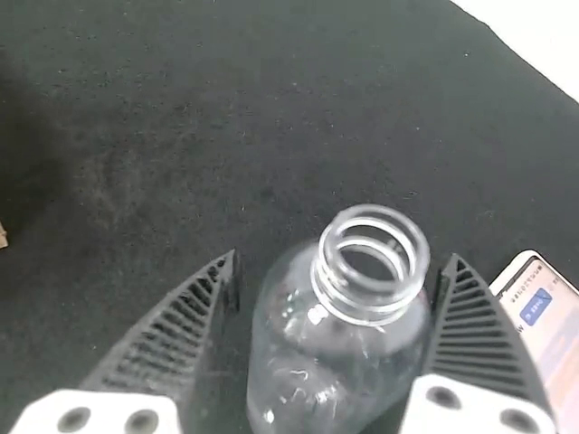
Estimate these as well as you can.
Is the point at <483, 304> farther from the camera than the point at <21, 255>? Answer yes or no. no
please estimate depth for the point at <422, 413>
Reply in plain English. 7.4 cm or so.
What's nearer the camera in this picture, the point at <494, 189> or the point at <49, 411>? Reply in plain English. The nearer one is the point at <49, 411>.
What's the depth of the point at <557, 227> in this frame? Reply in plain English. 24.3 cm or so.
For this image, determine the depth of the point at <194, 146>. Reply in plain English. Roughly 21.9 cm from the viewpoint.
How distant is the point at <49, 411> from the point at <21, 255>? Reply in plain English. 11.9 cm or so.
